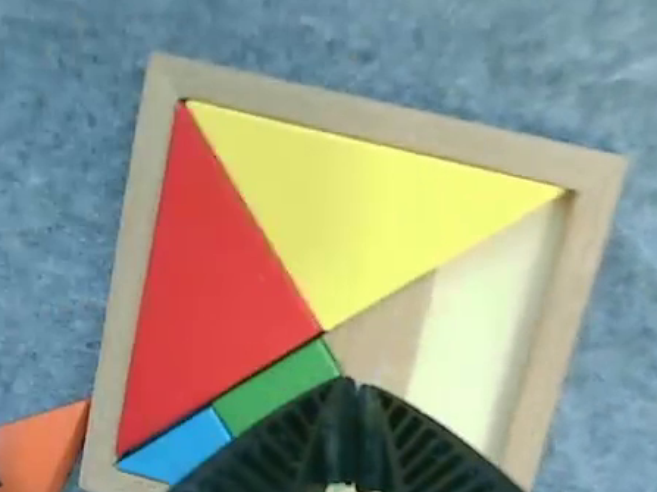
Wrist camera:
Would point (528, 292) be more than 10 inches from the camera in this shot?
No
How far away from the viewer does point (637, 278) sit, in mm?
159
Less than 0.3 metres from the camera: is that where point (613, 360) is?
Yes
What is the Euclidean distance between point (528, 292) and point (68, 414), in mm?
129
